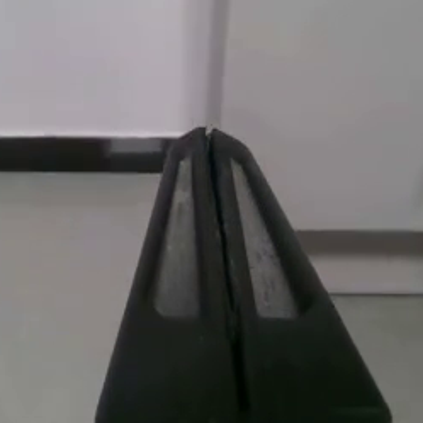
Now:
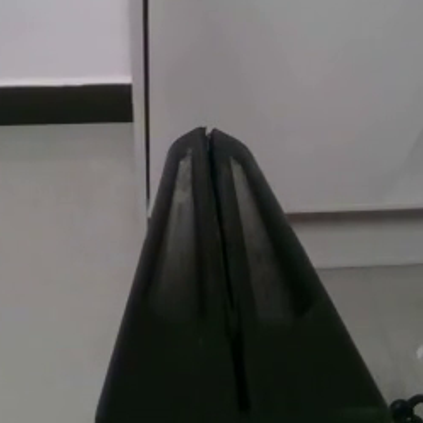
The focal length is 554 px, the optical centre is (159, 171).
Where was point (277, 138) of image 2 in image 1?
[321, 156]
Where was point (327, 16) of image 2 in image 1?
[359, 54]
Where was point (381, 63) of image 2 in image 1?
[401, 94]
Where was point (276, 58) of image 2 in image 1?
[321, 87]
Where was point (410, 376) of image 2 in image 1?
out of view
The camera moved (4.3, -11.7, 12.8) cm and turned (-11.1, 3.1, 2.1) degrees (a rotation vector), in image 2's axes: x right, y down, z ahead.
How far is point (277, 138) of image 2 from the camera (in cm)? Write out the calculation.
Match in image 1: (321, 156)
Lens distortion: small
With the camera's turn undone = (321, 156) rotated by (11.1, -3.1, -2.1) degrees = (290, 42)
Disparity in y = 42 - 138 = -96 px
Pixels from centre = 42 - 171 = -129 px
Depth = (focal length * move down - pixels from centre * move ahead) / disparity = (554 * (-11.7) - (-129) * 12.8) / (-96) = (-6481.8 - (-1651.2)) / (-96) = -4830.6 / (-96) = 50.3 cm
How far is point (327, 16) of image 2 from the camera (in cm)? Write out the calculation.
Match in image 1: (359, 54)
Lens distortion: small
With the camera's turn undone = (359, 54) rotated by (11.1, -3.1, -2.1) degrees = (331, -68)
Disparity in y = -68 - 16 = -84 px
Pixels from centre = -68 - 171 = -239 px
Depth = (focal length * move down - pixels from centre * move ahead) / disparity = (554 * (-11.7) - (-239) * 12.8) / (-84) = (-6481.8 - (-3059.2)) / (-84) = -3422.6 / (-84) = 40.7 cm
